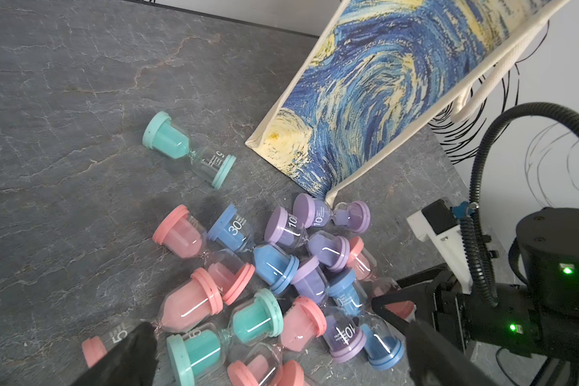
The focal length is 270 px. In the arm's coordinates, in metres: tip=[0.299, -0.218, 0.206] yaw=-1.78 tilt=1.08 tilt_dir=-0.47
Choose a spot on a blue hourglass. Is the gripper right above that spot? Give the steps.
Blue hourglass: at (235, 225)
Going straight down, the gripper lands at: (189, 344)
Offset right in the image ≈ 0.028 m
Offset up in the image ≈ 0.102 m
Image right, in the arm's axes = (cos(yaw), sin(yaw)) = (cos(-1.78), sin(-1.78)) = (-0.208, -0.978)
Image up, in the arm's axes = (-sin(yaw), cos(yaw)) = (0.978, -0.208)
Move = offset right × image right + offset up × image up = 0.028 × (-0.208, -0.978) + 0.102 × (0.978, -0.208) = (0.094, -0.049) m
New position = tip + move = (0.299, -0.218) + (0.094, -0.049) = (0.393, -0.267) m
Distance to move = √(0.094² + (-0.049)²) = 0.106 m
Lined up (within 0.02 m)? 0.106 ≥ 0.02, so no
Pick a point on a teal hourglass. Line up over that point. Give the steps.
Teal hourglass: at (216, 155)
Going straight down, the gripper lands at: (189, 344)
Offset right in the image ≈ -0.001 m
Offset up in the image ≈ 0.179 m
Image right, in the arm's axes = (cos(yaw), sin(yaw)) = (cos(-1.78), sin(-1.78)) = (-0.208, -0.978)
Image up, in the arm's axes = (-sin(yaw), cos(yaw)) = (0.978, -0.208)
Move = offset right × image right + offset up × image up = -0.001 × (-0.208, -0.978) + 0.179 × (0.978, -0.208) = (0.175, -0.036) m
New position = tip + move = (0.299, -0.218) + (0.175, -0.036) = (0.474, -0.254) m
Distance to move = √(0.175² + (-0.036)²) = 0.179 m
Lined up to begin with (within 0.02 m)? 0.179 ≥ 0.02, so no
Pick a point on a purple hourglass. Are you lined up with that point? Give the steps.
Purple hourglass: at (318, 218)
Going straight down, the gripper lands at: (189, 344)
Offset right in the image ≈ 0.139 m
Offset up in the image ≈ 0.134 m
Image right, in the arm's axes = (cos(yaw), sin(yaw)) = (cos(-1.78), sin(-1.78)) = (-0.208, -0.978)
Image up, in the arm's axes = (-sin(yaw), cos(yaw)) = (0.978, -0.208)
Move = offset right × image right + offset up × image up = 0.139 × (-0.208, -0.978) + 0.134 × (0.978, -0.208) = (0.102, -0.164) m
New position = tip + move = (0.299, -0.218) + (0.102, -0.164) = (0.401, -0.382) m
Distance to move = √(0.102² + (-0.164)²) = 0.193 m
Lined up (within 0.02 m)? 0.193 ≥ 0.02, so no
